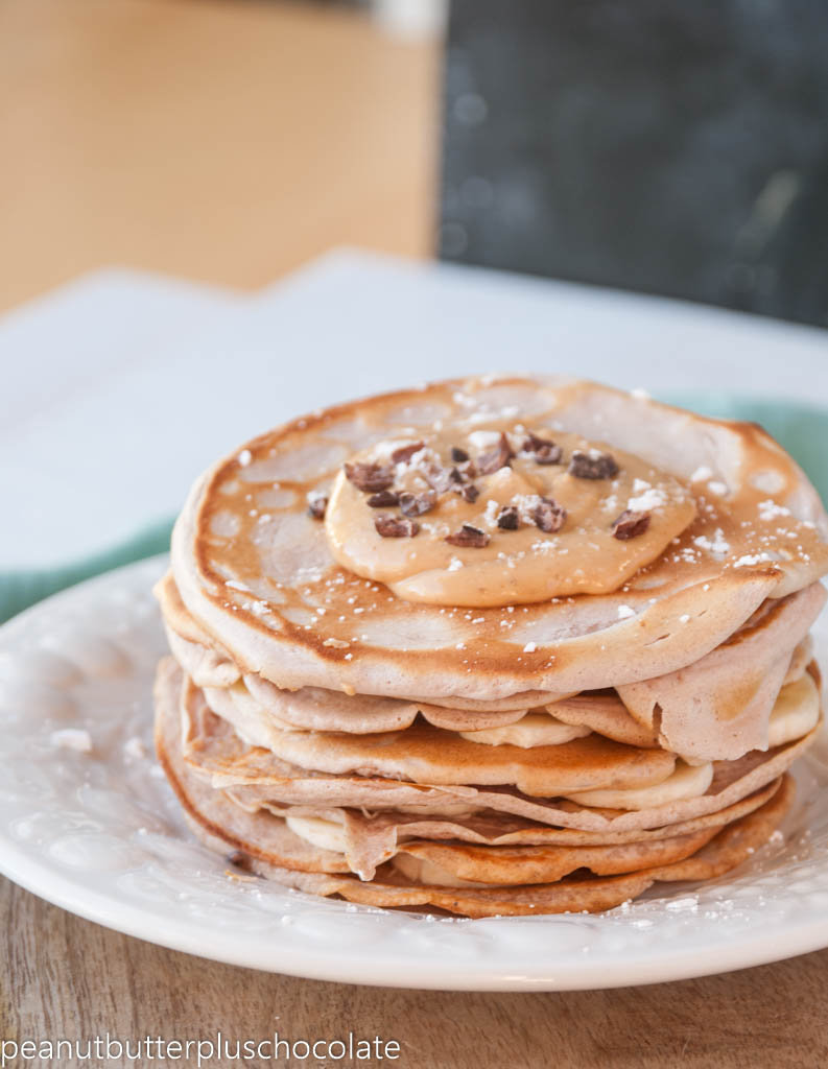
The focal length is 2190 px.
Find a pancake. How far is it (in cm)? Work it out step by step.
Position in the image: (397, 794)
Edge pixels: (167, 746), (777, 778)
Size in pixels = sqrt((777 - 167)^2 + (778 - 746)^2) = 611 px
Actual size: about 12.2 cm
Distance from the camera = focal length * actual size / size in pixels = 2190 * 12.2 / 611 = 43.7 cm
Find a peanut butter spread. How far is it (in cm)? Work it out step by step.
Position in the image: (501, 516)
Edge pixels: (324, 516), (693, 513)
Size in pixels = sqrt((693 - 324)^2 + (516 - 513)^2) = 369 px
Actual size: about 7.6 cm
Distance from the camera = focal length * actual size / size in pixels = 2190 * 7.6 / 369 = 45.1 cm
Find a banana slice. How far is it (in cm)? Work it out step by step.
Position in the image: (654, 792)
Edge pixels: (572, 801), (711, 777)
Size in pixels = sqrt((711 - 572)^2 + (801 - 777)^2) = 141 px
Actual size: about 2.8 cm
Distance from the camera = focal length * actual size / size in pixels = 2190 * 2.8 / 141 = 43.5 cm
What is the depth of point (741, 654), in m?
0.430
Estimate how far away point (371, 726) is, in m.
0.423
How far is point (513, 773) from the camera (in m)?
0.426
